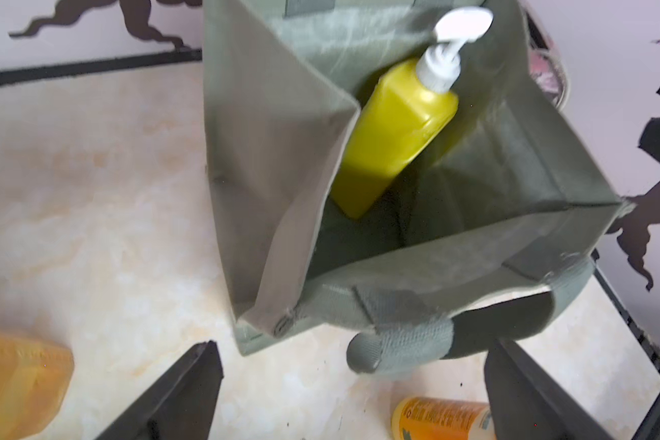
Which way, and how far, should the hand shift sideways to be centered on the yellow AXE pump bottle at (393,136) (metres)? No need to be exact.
right 0.04

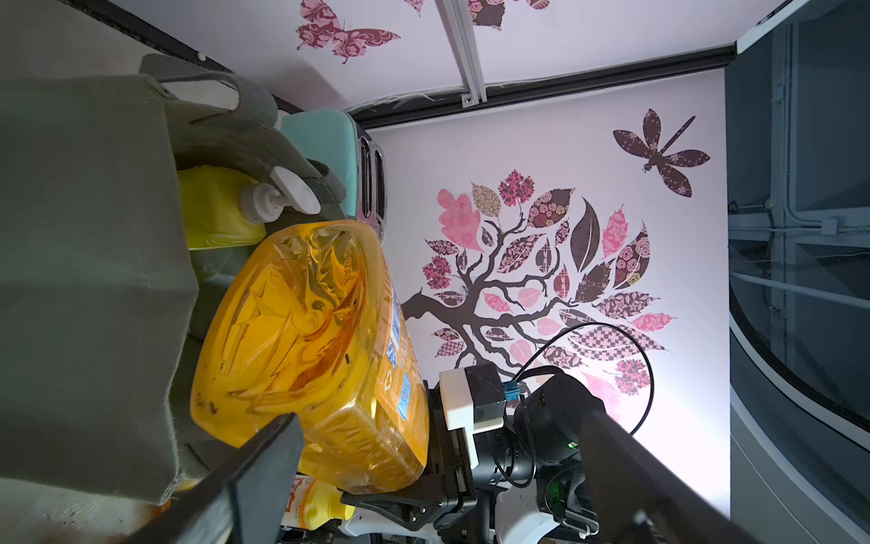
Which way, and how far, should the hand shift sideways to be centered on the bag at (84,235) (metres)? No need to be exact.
left 0.18

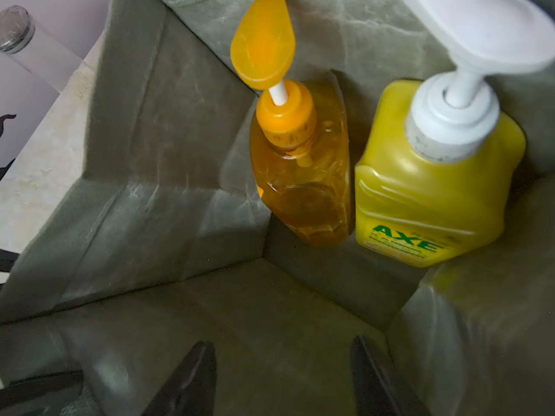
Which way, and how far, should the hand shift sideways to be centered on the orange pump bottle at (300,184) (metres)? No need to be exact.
right 0.01

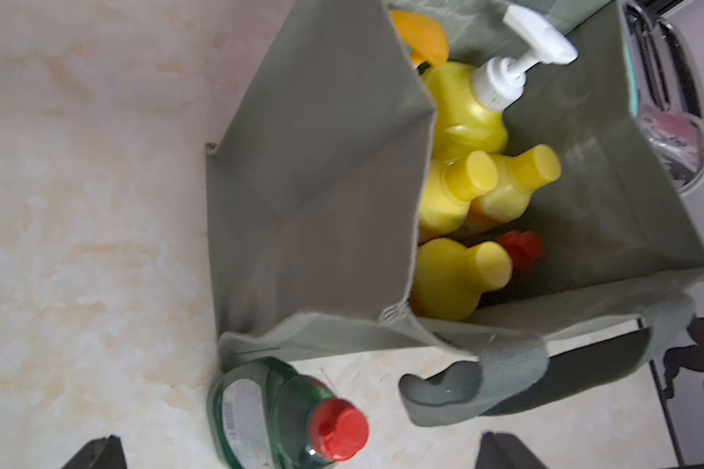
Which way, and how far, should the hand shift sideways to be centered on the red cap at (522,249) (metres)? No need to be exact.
right 0.17

